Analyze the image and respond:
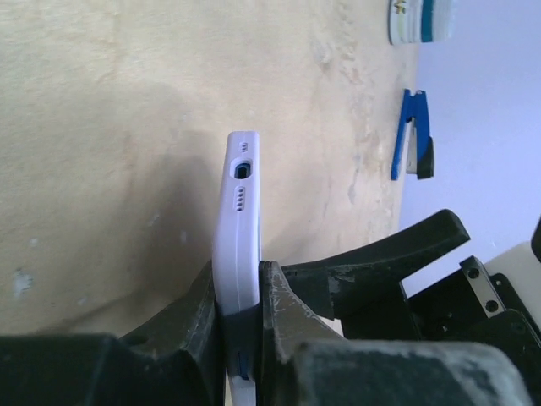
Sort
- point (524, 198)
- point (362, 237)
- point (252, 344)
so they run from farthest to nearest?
1. point (524, 198)
2. point (362, 237)
3. point (252, 344)

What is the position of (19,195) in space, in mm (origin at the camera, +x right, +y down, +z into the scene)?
(-72, -2, 102)

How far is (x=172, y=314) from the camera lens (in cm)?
8.8

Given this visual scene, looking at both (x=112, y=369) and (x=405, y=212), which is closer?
(x=112, y=369)

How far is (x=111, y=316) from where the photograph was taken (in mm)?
136

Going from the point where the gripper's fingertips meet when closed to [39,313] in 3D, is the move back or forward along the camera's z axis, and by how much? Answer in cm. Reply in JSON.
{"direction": "back", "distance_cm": 3.6}

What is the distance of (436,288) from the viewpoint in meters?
0.213

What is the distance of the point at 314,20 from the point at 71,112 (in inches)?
8.12

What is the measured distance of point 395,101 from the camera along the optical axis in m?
0.549

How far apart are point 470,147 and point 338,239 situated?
0.450 m

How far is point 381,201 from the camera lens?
0.545m

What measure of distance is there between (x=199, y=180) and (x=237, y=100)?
0.050 m

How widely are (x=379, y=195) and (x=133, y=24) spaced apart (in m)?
0.456

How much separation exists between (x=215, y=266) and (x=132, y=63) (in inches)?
3.34

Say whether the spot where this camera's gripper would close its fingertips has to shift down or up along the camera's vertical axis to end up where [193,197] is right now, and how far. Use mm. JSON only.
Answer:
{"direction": "up", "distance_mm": 29}

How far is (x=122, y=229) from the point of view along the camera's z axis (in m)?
0.136

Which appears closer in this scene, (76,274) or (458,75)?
(76,274)

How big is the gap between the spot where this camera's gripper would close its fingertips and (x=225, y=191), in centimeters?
4.9

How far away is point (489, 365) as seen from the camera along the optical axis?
3.2cm

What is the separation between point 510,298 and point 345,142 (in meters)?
0.212

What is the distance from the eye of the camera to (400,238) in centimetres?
20.8

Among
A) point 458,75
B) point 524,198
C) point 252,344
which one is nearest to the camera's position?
point 252,344

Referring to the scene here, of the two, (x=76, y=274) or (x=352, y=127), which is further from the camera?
(x=352, y=127)

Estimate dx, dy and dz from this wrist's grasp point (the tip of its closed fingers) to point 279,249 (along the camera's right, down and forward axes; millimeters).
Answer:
(16, 7, 110)

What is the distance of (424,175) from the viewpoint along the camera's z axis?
572 millimetres

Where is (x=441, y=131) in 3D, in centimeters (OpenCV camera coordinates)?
(33.0, -13.8, 70.3)

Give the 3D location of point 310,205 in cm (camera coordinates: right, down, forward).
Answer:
(3.3, 0.3, 30.0)
